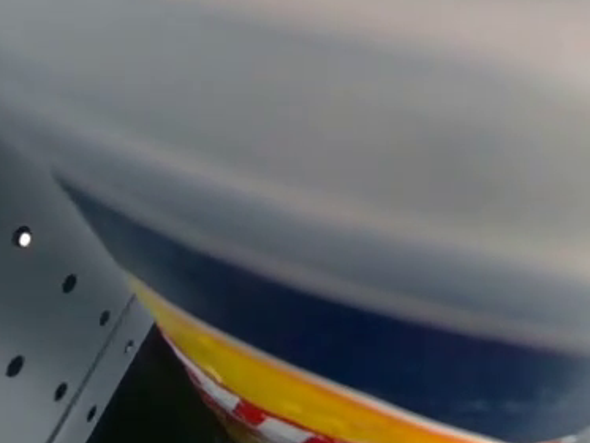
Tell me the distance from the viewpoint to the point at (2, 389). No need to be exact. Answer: 5 inches
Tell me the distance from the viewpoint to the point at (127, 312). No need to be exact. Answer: 7 inches
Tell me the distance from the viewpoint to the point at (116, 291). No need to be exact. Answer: 6 inches
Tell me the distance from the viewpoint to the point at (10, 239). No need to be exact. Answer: 5 inches
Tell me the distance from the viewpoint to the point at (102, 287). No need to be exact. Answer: 6 inches
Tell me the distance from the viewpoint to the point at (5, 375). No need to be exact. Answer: 5 inches
